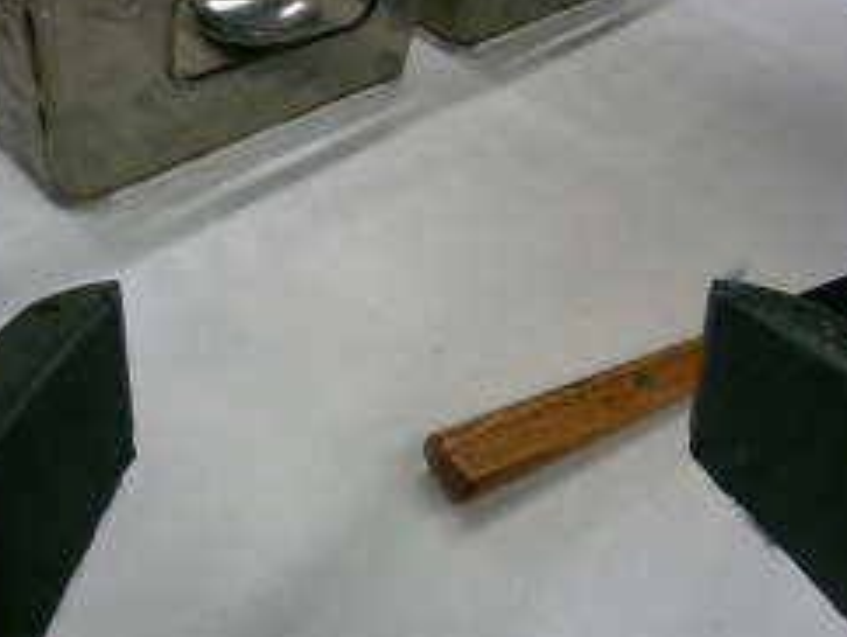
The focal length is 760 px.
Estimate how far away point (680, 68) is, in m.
0.35
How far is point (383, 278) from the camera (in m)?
0.22
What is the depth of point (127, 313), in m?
0.19
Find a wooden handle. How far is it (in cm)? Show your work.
Position in the image: (565, 418)
Endpoints: (558, 389), (579, 445)
Apparent size = √((579 - 558)² + (445 - 389)²) = 60 px
Physical size ≈ 1.4 cm
Depth = focal length · physical size / apparent size = 760 · 1.4 / 60 = 17.7 cm
